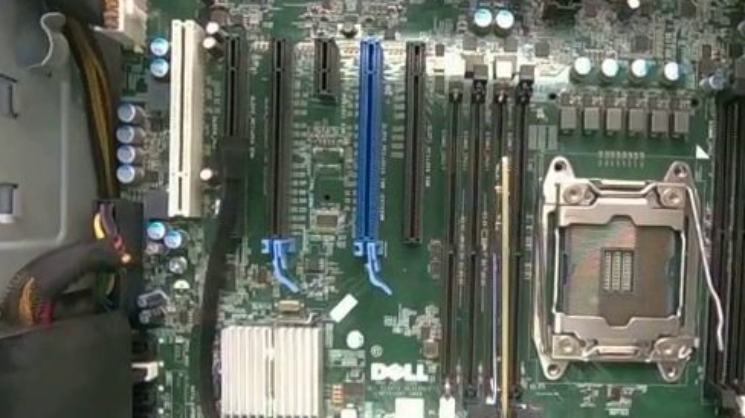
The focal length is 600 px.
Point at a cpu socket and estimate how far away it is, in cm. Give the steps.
Position in the image: (617, 252)
Endpoints: (613, 361), (620, 180)
Span in the image = √((620 − 613)² + (361 − 180)²) = 181 px
Real span ≈ 8.4 cm
Distance from the camera = focal length × real span / span in the image = 600 × 8.4 / 181 = 27.8 cm
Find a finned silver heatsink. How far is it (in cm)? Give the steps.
Position in the image: (270, 363)
Endpoints: (222, 373), (321, 373)
Span in the image = 321 − 222 = 99 px
Real span ≈ 4.5 cm
Distance from the camera = focal length × real span / span in the image = 600 × 4.5 / 99 = 27.3 cm
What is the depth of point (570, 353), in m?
0.276
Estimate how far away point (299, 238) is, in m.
0.277
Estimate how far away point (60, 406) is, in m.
0.207
